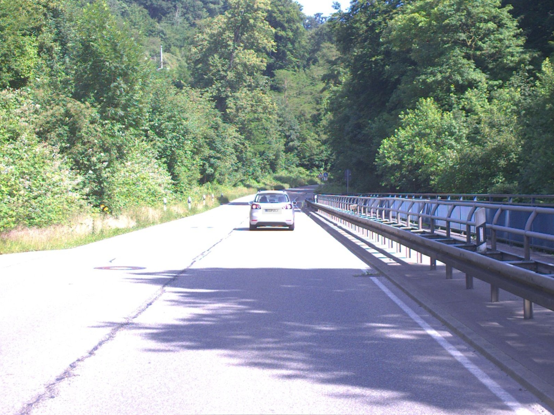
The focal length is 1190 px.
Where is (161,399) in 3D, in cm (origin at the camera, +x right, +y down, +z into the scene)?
(-73, 122, 757)

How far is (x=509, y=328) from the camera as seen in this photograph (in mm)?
10959

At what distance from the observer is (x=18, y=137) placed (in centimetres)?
3874

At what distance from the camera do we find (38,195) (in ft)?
114

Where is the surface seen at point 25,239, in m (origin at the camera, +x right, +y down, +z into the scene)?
(-6.29, 0.80, 29.65)

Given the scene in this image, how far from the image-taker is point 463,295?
1448 centimetres

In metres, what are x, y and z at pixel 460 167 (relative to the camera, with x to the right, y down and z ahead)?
(10.08, -2.18, 65.18)

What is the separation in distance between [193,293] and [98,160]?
30.2 metres

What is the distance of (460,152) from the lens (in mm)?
64249

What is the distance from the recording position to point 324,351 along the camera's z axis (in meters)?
9.92

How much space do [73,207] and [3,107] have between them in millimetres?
5687

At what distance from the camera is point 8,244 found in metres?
28.9

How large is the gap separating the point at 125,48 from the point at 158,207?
10.7 m

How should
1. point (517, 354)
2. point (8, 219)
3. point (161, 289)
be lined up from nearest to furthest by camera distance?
point (517, 354), point (161, 289), point (8, 219)

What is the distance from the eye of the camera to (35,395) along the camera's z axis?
7656mm

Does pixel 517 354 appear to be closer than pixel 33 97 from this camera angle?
Yes

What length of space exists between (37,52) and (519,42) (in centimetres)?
3876

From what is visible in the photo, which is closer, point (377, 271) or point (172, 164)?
point (377, 271)

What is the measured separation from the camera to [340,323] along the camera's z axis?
12120mm

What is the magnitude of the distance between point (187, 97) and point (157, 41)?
33044 mm

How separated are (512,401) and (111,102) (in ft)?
130

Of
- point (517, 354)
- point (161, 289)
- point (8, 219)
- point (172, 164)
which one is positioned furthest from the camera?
point (172, 164)

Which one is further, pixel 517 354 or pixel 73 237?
pixel 73 237
